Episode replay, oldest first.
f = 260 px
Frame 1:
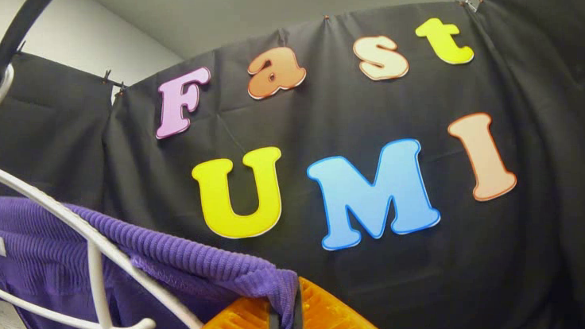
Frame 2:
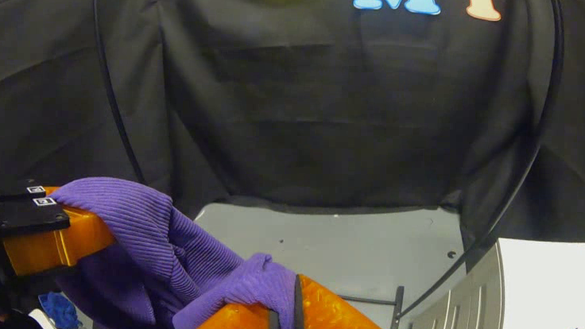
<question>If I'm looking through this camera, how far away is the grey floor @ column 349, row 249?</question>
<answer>42.2 inches</answer>
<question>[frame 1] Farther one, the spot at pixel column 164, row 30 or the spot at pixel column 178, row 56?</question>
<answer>The spot at pixel column 178, row 56</answer>
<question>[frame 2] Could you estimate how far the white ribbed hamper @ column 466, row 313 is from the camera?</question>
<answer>14.0 inches</answer>
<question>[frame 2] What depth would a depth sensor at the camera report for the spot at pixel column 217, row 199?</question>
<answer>53.5 inches</answer>
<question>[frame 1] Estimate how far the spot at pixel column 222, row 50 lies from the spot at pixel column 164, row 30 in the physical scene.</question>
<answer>76.6 inches</answer>
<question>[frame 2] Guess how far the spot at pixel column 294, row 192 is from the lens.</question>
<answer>49.0 inches</answer>
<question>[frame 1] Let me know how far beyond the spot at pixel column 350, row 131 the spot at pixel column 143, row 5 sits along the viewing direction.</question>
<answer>38.1 inches</answer>
